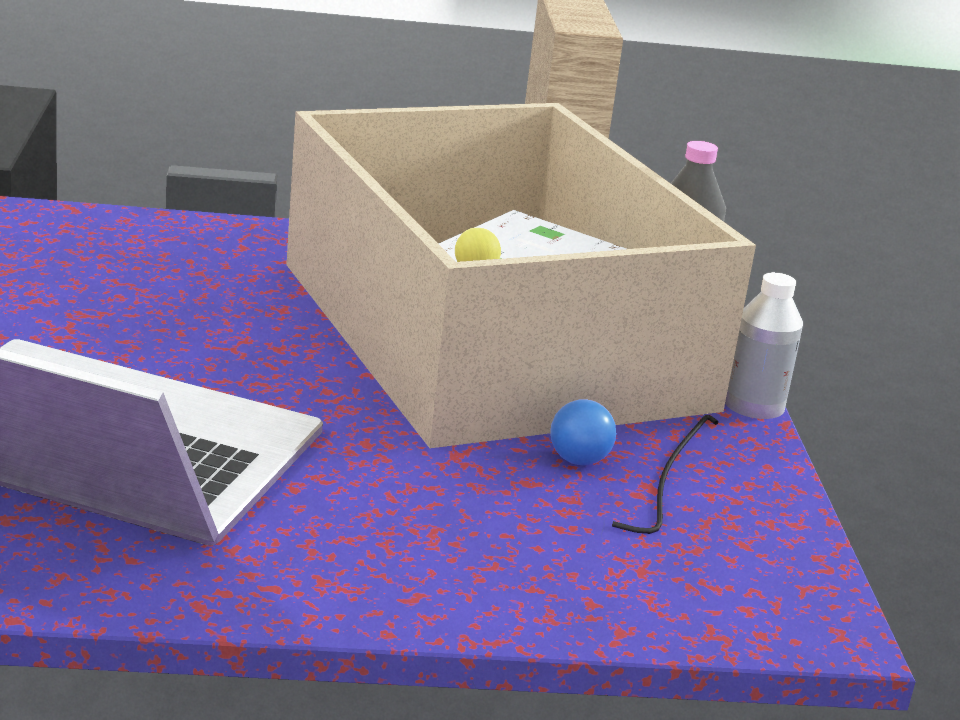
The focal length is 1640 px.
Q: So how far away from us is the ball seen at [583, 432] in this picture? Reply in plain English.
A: From where the picture was taken, the ball seen at [583, 432] is about 139 cm away.
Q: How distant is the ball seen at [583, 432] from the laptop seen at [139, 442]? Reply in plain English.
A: Measured point to point, the laptop seen at [139, 442] and the ball seen at [583, 432] are 41 cm apart.
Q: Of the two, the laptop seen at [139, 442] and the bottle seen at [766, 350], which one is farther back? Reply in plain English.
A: Of the laptop seen at [139, 442] and the bottle seen at [766, 350], the camera is farther from the bottle.
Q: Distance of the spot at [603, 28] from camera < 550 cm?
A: Yes
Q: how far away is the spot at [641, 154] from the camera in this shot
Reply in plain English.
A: The spot at [641, 154] has a depth from the camera of 492 cm.
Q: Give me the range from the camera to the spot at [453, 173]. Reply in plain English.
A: The photo places the spot at [453, 173] at a depth of 176 cm.
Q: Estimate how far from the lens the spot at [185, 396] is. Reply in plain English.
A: Measured from the camera, the spot at [185, 396] is 144 cm away.
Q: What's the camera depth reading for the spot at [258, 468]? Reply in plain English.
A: The spot at [258, 468] is at a depth of 134 cm.
